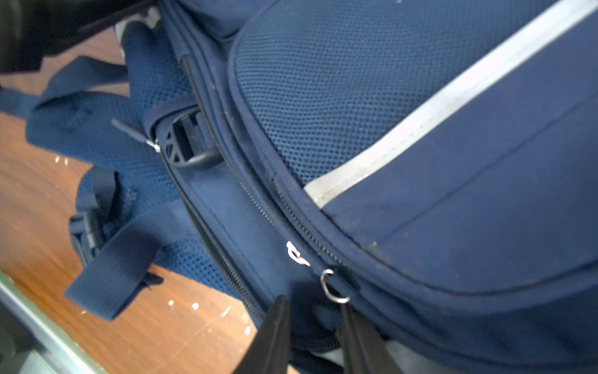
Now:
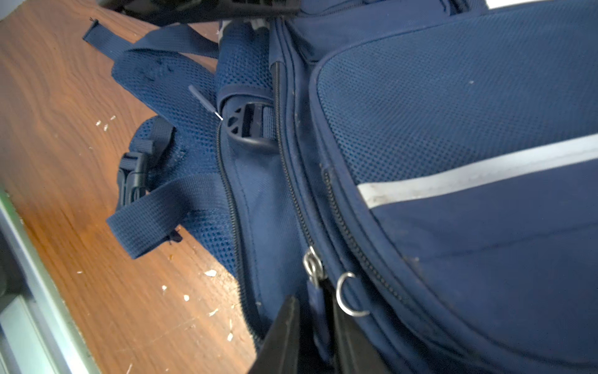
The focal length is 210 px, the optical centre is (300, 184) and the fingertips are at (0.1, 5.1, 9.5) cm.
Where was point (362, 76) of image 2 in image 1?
[279, 38]
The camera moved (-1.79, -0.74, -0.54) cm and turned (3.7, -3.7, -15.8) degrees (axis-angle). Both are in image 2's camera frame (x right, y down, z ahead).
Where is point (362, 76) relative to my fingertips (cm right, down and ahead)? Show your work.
In image 1: (279, 38)
Lens distortion: small, but non-square pixels can throw off triangulation
Estimated depth ≈ 10.7 cm
Right of the camera ≈ 3.2 cm
Down from the camera ≈ -5.2 cm
From the fingertips = (right, down, depth) - fingertips = (3.2, -5.2, 10.7) - (0.1, 5.1, 9.5) = (3.1, -10.3, 1.2) cm
Between the fingers? no
